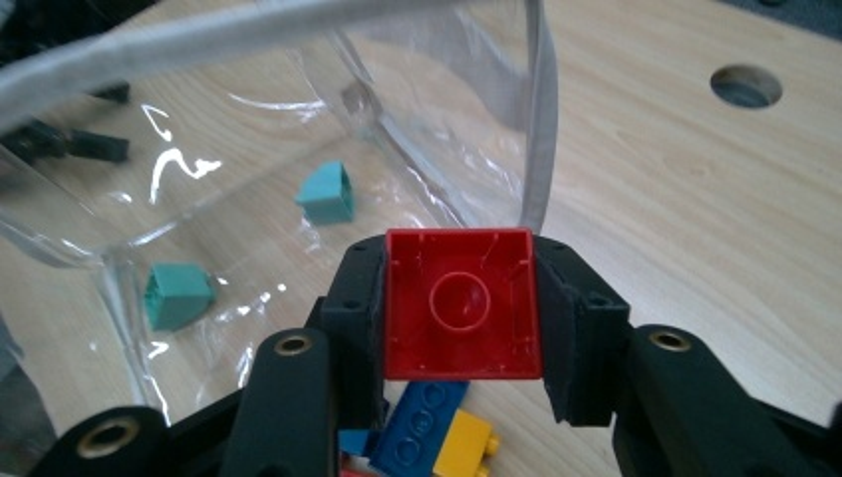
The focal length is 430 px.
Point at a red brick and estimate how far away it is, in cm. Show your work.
Location: (461, 303)
Edges: (462, 229), (462, 378)
Span in the image = 378 - 229 = 149 px
True span ≈ 3.2 cm
Distance from the camera = focal length · true span / span in the image = 430 · 3.2 / 149 = 9.2 cm
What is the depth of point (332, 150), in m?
0.351
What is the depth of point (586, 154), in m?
0.319
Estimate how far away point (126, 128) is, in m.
0.397
